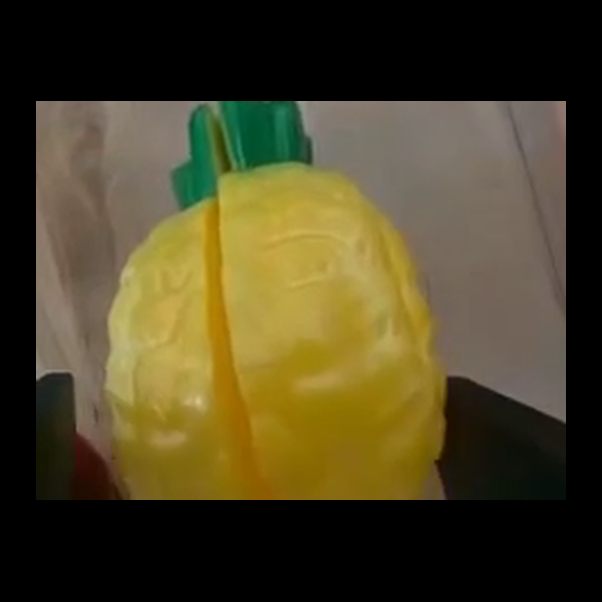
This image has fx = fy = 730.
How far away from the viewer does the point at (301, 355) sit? 8.9 cm
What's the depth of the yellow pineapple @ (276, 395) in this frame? 8.9 cm
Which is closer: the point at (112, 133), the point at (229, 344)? the point at (229, 344)
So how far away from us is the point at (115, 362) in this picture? 9.6 cm
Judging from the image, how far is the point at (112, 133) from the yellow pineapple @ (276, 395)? 8.7 cm
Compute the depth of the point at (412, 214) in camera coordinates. 14.1 cm
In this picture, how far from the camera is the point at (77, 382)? 13.4 cm
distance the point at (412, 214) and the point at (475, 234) 1.2 cm
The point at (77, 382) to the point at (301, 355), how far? 6.3 cm
